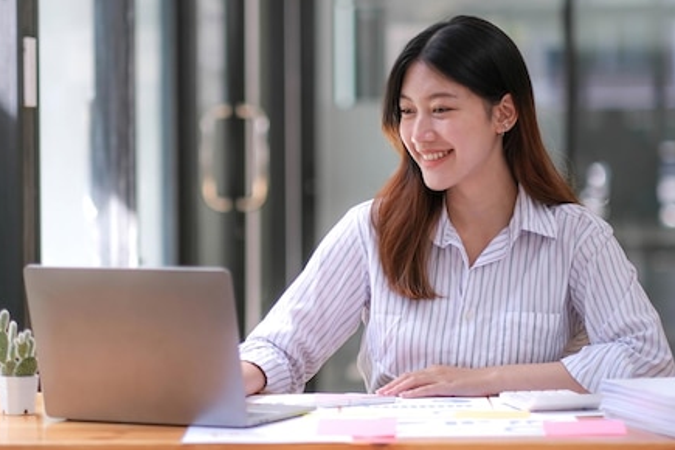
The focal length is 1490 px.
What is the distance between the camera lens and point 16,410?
2144 mm

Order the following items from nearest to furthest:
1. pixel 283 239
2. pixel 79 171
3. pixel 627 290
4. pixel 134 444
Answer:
pixel 134 444
pixel 627 290
pixel 79 171
pixel 283 239

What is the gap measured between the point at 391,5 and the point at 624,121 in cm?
110

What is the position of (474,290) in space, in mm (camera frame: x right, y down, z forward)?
(236, 114, 2585)

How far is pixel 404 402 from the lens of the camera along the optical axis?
2.24 meters

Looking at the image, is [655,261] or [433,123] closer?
[433,123]

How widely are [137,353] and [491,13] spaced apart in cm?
453

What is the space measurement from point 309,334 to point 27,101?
83 centimetres

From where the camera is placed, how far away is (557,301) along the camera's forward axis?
2.58m

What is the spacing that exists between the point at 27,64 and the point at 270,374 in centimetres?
93

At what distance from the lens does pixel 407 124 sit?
8.47 feet

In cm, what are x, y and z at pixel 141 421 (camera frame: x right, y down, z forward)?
(-27, 27, 203)

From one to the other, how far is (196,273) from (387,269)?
2.43ft

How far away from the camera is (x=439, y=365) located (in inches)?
97.3

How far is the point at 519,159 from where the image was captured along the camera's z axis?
8.79ft

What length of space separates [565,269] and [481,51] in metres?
0.40

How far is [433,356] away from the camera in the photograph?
2.57m

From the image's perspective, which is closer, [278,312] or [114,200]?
[278,312]

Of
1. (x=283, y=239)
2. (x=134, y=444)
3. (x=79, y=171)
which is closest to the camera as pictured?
(x=134, y=444)

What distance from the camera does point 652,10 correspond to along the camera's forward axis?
247 inches

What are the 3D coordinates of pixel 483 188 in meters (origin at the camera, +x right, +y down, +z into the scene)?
(0.26, -0.06, 2.64)

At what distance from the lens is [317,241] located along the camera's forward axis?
618 cm
